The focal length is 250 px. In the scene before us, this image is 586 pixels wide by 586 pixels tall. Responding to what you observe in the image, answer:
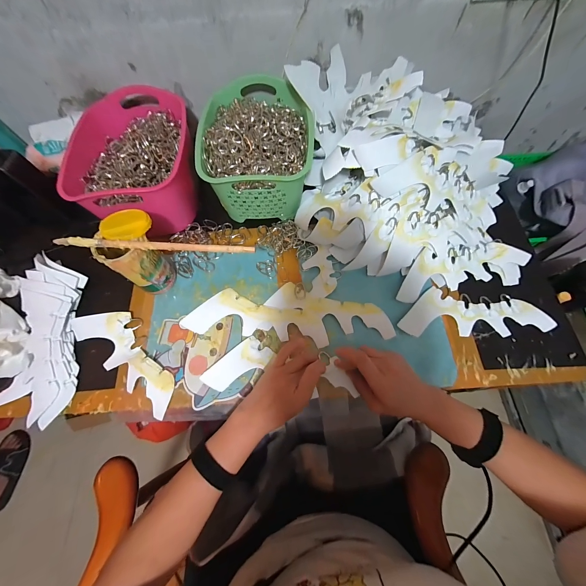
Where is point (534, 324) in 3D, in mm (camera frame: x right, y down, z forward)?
(395, 52, 408)

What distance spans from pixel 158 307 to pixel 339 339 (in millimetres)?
319

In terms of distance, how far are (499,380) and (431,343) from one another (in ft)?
0.351

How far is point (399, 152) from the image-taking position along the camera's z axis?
1.284 ft

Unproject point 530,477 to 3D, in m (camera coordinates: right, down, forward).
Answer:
(0.274, 0.213, 0.288)

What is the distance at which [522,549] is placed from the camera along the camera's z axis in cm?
79.6

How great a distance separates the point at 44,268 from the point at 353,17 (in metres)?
0.695

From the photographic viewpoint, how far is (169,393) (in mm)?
374

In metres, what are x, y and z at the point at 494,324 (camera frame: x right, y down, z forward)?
(0.333, 0.052, 0.412)

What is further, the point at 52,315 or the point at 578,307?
the point at 578,307

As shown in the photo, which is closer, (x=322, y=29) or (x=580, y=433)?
(x=322, y=29)

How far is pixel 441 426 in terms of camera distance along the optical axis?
32.3 centimetres

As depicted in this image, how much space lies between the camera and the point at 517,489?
0.295 metres

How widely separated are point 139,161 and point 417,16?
1.846 ft

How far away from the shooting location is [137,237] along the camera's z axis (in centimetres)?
35.1

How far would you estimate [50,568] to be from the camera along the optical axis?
35.38 inches

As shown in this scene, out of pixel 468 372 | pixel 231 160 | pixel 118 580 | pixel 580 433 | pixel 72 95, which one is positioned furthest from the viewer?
pixel 580 433

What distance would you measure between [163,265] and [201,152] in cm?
20.4

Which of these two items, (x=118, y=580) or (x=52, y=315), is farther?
(x=52, y=315)

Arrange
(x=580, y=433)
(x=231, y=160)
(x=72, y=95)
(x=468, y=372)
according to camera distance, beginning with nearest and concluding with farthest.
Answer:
(x=468, y=372) < (x=231, y=160) < (x=72, y=95) < (x=580, y=433)

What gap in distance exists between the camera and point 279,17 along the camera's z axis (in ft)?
1.404

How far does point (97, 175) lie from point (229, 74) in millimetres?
317

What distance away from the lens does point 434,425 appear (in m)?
0.324
